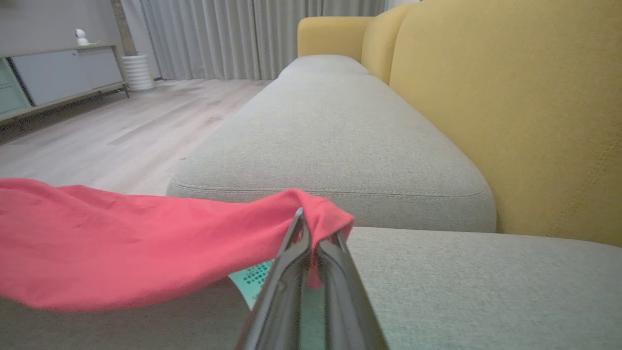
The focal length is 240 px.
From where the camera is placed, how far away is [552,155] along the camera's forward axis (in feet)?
1.02

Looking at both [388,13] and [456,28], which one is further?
[388,13]

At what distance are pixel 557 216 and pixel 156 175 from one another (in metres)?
1.30

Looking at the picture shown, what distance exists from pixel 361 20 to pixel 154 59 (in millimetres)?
2837

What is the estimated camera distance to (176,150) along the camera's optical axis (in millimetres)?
1299

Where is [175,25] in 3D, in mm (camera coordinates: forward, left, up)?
(3007, 1764, 2189)

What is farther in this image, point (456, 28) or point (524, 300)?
point (456, 28)

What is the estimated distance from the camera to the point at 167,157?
4.065ft

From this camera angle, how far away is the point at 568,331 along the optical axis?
0.14 meters

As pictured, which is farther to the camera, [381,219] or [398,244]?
[381,219]

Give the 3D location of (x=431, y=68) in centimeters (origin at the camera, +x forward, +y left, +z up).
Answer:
(70.2, -35.6, 37.5)

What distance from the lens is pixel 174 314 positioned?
147mm

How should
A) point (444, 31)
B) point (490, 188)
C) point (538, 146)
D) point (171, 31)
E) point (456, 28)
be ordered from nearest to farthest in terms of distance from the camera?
point (538, 146)
point (490, 188)
point (456, 28)
point (444, 31)
point (171, 31)

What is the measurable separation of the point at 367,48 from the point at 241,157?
6.149 ft

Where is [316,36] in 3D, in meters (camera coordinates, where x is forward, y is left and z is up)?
(2.224, -0.042, 1.480)

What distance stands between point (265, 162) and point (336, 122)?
7.88 inches

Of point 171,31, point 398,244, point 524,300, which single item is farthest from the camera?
point 171,31

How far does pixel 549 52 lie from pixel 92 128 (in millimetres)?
2350

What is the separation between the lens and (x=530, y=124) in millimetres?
342

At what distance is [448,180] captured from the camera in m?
0.37

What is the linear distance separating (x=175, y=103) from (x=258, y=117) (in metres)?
2.13

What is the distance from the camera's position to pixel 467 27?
1.698 feet

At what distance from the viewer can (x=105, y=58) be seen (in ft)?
6.94
